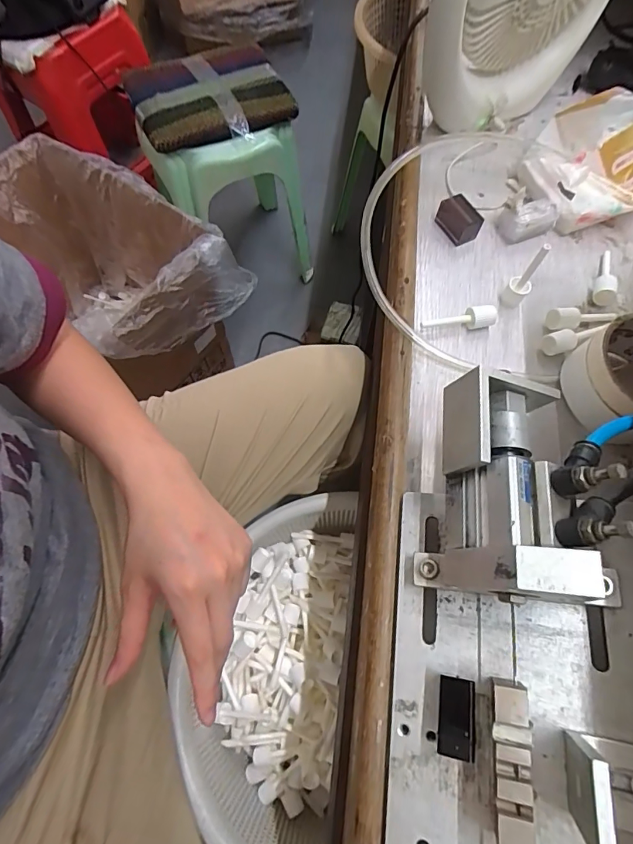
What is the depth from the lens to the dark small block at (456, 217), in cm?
41.5
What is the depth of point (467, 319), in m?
0.367
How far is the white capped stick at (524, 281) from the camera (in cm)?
36.3
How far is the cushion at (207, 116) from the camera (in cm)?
90.3
